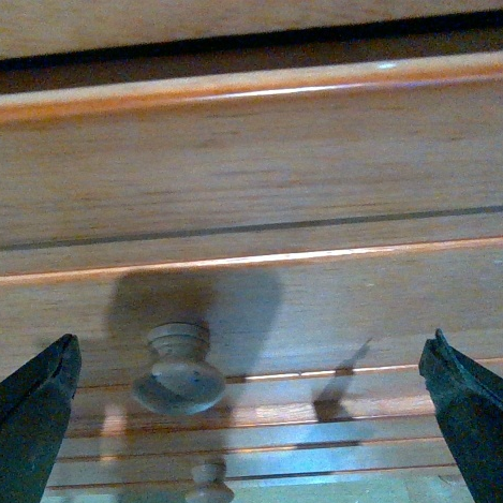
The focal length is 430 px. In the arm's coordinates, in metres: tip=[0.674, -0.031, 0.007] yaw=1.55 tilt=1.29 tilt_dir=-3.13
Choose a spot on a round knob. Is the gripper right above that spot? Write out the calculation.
Round knob: pixel (180, 371)
Going straight down, the gripper lands at: (248, 353)
Gap right in the image ≈ -0.016 m
Gap up in the image ≈ -0.004 m
Image right, in the arm's axes = (cos(yaw), sin(yaw)) = (cos(1.55), sin(1.55)) = (0.021, 1.000)
Image up, in the arm's axes = (-sin(yaw), cos(yaw)) = (-1.000, 0.021)
Move = gap right × image right + gap up × image up = -0.016 × (0.021, 1.000) + (-0.004) × (-1.000, 0.021) = (0.004, -0.016) m
New position = tip + move = (0.674, -0.031) + (0.004, -0.016) = (0.678, -0.047) m
Length of the move = √(0.004² + (-0.016)²) = 0.016 m
Lined up (within 0.02 m)? 0.016 < 0.02, so yes
